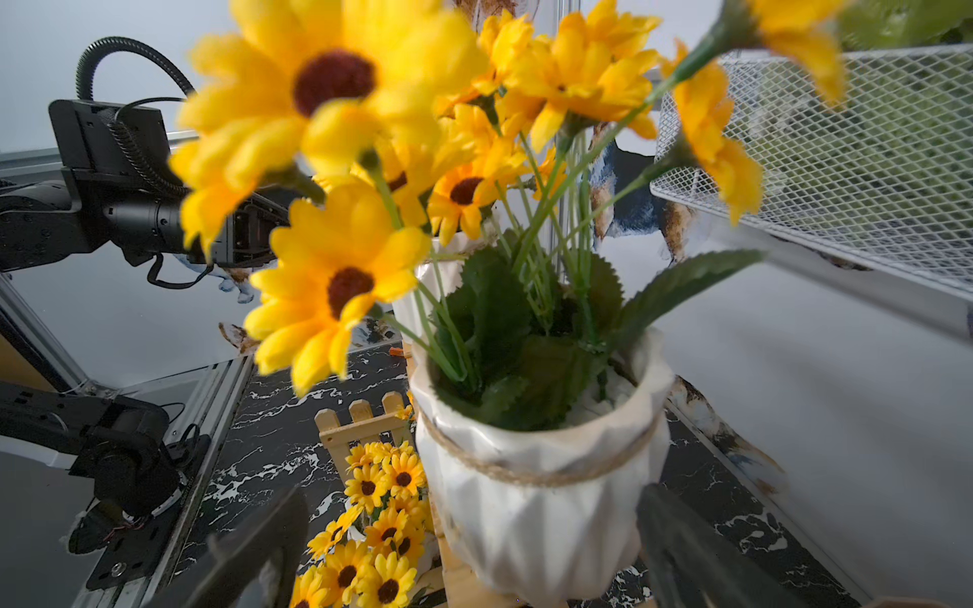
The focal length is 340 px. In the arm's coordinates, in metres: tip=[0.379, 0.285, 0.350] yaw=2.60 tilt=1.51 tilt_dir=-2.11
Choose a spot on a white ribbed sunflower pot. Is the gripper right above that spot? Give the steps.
White ribbed sunflower pot: pixel (538, 535)
Where the gripper would land: (475, 509)
Offset right in the image ≈ 0.017 m
Offset up in the image ≈ -0.004 m
Image right, in the arm's axes = (cos(yaw), sin(yaw)) = (cos(2.60), sin(2.60)) = (-0.857, 0.516)
Image up, in the arm's axes = (-sin(yaw), cos(yaw)) = (-0.516, -0.857)
Move = offset right * image right + offset up * image up = 0.017 * (-0.857, 0.516) + (-0.004) * (-0.516, -0.857) = (-0.013, 0.012) m
New position = tip + move = (0.379, 0.285) + (-0.013, 0.012) = (0.366, 0.297) m
Distance to move = sqrt((-0.013)^2 + 0.012^2) = 0.018 m
Lined up (within 0.02 m)? 0.018 < 0.02, so yes
